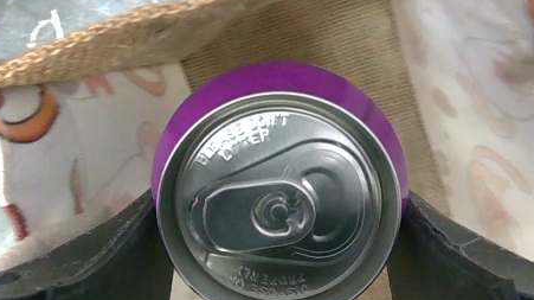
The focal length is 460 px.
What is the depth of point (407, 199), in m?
0.122
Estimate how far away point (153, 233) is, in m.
0.112
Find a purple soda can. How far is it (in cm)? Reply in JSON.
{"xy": [281, 174], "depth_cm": 11.0}
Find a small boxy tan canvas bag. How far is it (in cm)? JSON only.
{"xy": [367, 0], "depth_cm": 20.8}
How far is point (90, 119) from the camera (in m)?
0.136
